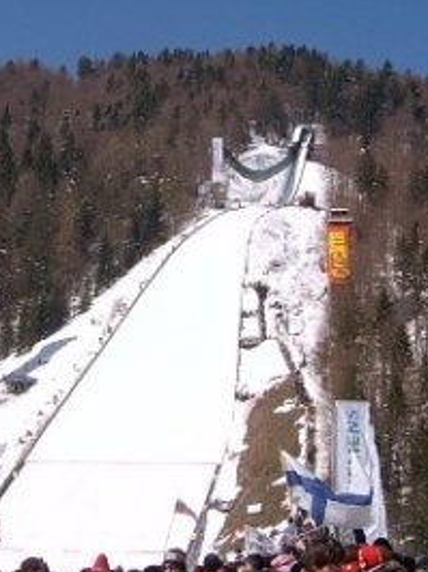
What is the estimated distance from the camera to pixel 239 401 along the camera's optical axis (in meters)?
47.9

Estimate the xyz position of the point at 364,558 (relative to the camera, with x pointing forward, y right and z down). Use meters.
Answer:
(10.39, 1.24, 2.23)

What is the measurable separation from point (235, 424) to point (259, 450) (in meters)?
4.41

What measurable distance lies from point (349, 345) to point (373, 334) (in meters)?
3.78

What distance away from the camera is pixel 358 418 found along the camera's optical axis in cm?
2192

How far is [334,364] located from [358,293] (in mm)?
12188

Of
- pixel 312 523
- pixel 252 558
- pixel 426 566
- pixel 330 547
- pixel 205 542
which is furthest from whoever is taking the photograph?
pixel 205 542

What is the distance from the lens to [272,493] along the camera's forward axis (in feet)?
117

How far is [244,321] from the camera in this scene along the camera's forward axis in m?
60.0

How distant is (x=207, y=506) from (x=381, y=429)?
17.8 m

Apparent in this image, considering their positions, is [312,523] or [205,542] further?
[205,542]

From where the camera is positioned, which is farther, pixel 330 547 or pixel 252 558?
pixel 252 558

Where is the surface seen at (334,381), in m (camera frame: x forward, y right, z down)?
(51.57, 4.99, 3.94)

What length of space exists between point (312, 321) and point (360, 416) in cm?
4069

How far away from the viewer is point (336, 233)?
56.1 meters

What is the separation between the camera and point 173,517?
1389 inches

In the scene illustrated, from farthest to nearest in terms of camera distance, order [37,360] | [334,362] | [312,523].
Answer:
[37,360], [334,362], [312,523]

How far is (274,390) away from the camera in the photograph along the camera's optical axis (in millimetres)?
48058

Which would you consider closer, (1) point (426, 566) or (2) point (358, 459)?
(1) point (426, 566)

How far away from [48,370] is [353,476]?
47.8m

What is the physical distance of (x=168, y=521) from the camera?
35478mm

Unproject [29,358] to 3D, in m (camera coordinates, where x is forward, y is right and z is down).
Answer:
(75.44, -11.36, 4.41)

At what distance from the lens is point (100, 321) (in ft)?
252
